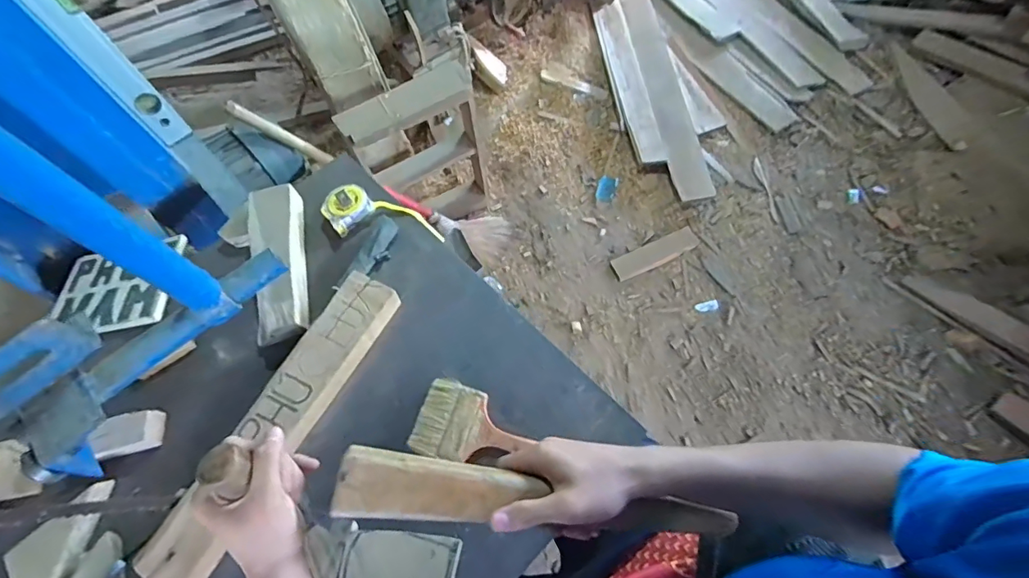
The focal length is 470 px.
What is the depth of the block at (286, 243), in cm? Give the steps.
Endpoints: (274, 186), (282, 341)
Real size ~ 22.2 cm
Size in the image = sqrt((282 - 274)**2 + (341 - 186)**2) = 155 px
Depth = focal length * real size / size in the image = 470 * 22.2 / 155 = 67.3 cm
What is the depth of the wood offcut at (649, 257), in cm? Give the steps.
Endpoints: (614, 273), (696, 235)
Real size ~ 29.1 cm
Size in the image = sqrt((696 - 614)**2 + (273 - 235)**2) = 90 px
Depth = focal length * real size / size in the image = 470 * 29.1 / 90 = 152.0 cm
